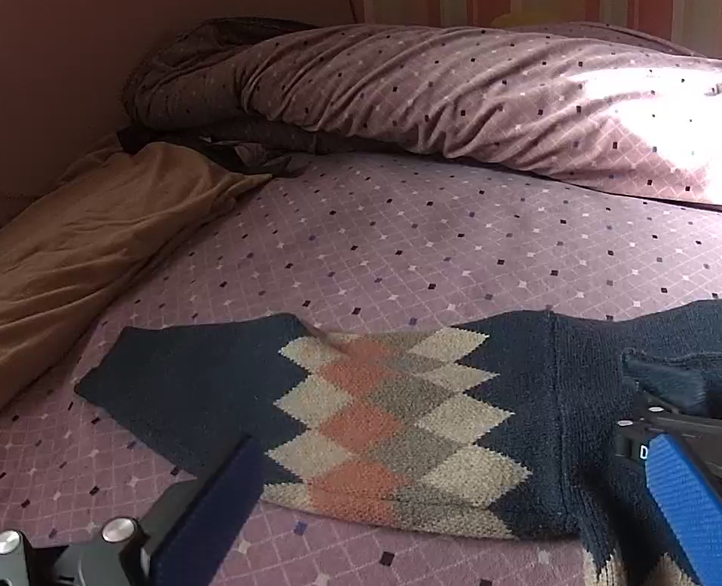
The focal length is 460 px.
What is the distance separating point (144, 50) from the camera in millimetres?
801

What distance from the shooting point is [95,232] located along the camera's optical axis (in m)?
0.511

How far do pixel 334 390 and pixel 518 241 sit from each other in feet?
0.851

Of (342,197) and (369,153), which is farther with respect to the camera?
(369,153)

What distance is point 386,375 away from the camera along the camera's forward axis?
1.014 ft

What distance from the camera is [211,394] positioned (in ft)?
1.089

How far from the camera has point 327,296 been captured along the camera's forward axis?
1.409 ft

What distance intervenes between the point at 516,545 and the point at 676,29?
151.9cm

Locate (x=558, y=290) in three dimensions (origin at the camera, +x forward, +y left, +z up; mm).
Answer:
(384, -173, 2)

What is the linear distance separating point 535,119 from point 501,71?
8.9 centimetres

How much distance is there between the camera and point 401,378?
306mm

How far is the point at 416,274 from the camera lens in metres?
0.434

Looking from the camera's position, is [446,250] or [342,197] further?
[342,197]

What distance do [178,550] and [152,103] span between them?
90.4 centimetres

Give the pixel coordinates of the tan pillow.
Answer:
(39, 292)

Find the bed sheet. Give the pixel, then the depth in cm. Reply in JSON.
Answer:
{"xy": [378, 269], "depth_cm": 45.2}

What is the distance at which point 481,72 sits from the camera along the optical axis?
1.830ft

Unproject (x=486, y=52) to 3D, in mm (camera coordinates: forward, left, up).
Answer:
(576, -164, 343)

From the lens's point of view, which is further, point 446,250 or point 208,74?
point 208,74
